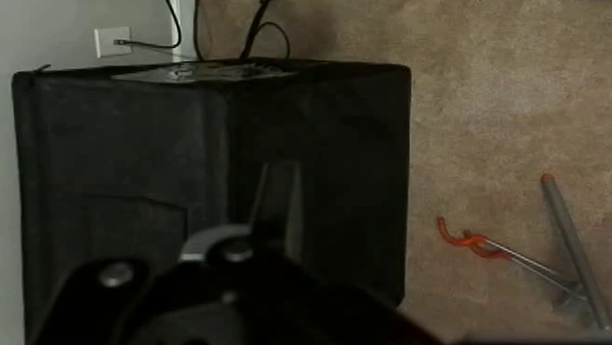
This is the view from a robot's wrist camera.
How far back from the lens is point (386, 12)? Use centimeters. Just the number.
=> 166.1
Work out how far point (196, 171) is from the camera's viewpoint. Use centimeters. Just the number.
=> 109.7
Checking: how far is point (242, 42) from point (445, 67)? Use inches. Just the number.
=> 23.1
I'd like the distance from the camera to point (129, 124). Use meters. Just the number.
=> 1.150
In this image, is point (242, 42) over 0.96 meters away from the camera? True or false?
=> True
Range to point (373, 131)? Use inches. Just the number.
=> 57.8
